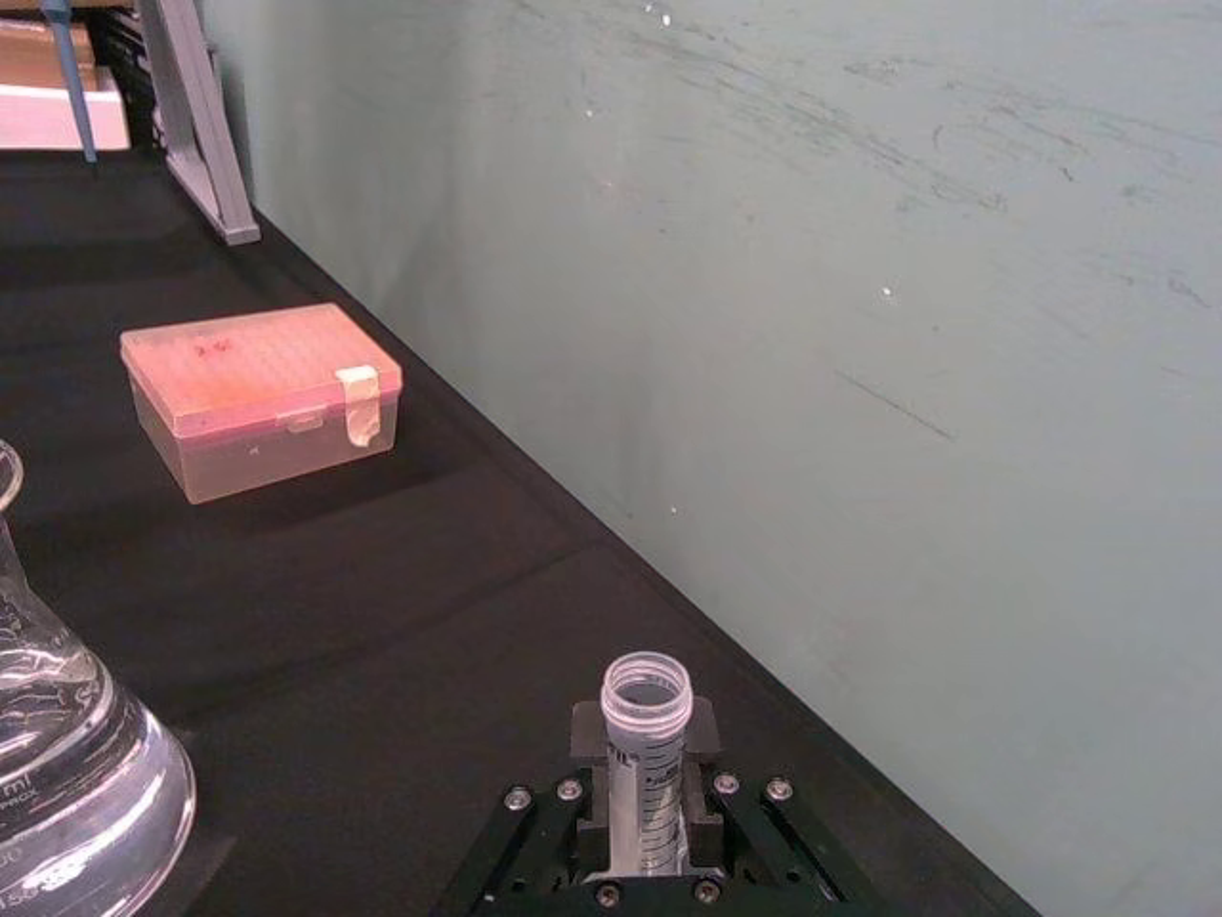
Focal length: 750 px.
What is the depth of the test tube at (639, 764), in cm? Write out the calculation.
True size ≈ 1.4 cm
Endpoints: (608, 764), (680, 764)
Size in pixels = 680 - 608 = 72 px
Distance from the camera = focal length × true size / size in pixels = 750 × 1.4 / 72 = 14.6 cm
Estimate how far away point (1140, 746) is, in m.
0.60
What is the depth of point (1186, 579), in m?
0.54
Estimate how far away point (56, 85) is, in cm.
131.1
